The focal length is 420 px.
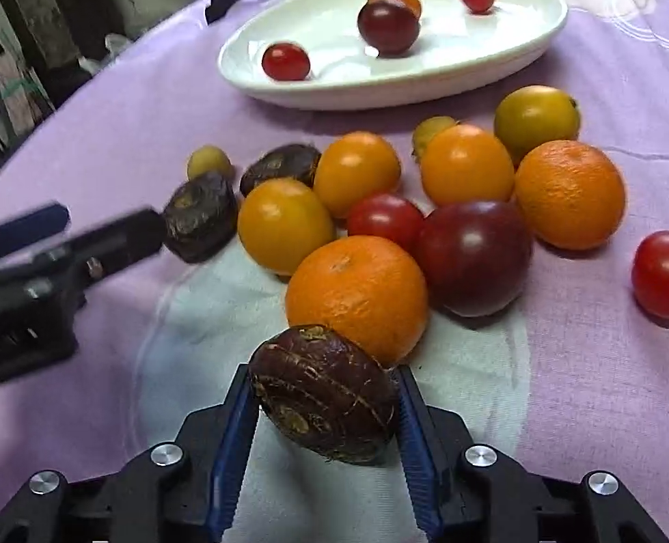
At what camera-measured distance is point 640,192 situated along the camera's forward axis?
150 millimetres

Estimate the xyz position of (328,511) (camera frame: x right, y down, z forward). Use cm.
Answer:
(-0.2, 7.2, 11.2)

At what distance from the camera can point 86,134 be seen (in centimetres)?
35.0

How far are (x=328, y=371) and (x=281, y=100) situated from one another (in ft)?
0.57

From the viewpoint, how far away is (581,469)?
0.10m

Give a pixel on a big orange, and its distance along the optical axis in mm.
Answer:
[356,297], 118 mm

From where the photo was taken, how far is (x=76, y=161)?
0.32 metres

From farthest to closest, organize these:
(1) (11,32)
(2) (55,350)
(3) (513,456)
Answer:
(1) (11,32), (3) (513,456), (2) (55,350)

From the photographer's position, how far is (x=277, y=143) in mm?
236

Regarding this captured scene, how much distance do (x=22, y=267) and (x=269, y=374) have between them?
2.88 inches

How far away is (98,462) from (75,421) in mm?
28

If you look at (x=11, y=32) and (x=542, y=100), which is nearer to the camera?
(x=542, y=100)

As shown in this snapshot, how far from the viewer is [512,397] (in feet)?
0.39

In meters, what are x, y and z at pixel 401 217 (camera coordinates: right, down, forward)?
(0.024, -0.019, 0.147)

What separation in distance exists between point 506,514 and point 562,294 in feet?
0.32

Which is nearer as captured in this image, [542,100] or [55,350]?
[55,350]

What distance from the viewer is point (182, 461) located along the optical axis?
2.84 inches

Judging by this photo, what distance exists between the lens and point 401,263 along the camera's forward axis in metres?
0.12
